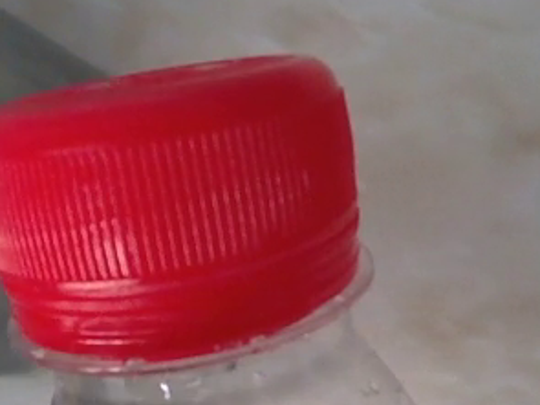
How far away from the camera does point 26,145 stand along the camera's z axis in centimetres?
7.2

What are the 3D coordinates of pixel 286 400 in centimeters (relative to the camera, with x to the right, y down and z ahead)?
(0.2, 2.1, 7.5)

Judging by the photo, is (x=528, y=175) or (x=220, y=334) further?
(x=528, y=175)

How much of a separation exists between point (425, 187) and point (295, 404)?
10.13 inches

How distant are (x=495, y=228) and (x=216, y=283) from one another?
0.249 meters

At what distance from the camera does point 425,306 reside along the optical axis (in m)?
0.306

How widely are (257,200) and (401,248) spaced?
257 mm

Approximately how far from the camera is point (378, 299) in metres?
0.320

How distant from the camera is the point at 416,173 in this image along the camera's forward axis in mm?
327

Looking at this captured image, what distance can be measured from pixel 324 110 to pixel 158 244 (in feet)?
0.074

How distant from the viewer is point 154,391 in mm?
74

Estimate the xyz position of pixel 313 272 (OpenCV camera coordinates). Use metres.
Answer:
(0.005, 0.007, 0.074)

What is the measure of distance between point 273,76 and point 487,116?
256 millimetres

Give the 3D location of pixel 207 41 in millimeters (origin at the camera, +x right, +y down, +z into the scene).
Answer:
(-36, -90, 426)

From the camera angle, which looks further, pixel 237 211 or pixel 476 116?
pixel 476 116

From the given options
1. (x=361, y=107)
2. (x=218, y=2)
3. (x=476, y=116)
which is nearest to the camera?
(x=476, y=116)

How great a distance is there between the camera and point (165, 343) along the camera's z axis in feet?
0.229

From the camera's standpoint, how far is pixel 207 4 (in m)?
0.434

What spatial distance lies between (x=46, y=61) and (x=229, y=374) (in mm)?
359

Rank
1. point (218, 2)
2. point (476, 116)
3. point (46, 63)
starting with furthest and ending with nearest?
point (218, 2)
point (46, 63)
point (476, 116)

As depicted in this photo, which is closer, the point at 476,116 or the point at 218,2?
the point at 476,116

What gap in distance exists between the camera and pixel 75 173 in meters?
0.069

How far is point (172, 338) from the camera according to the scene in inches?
2.74
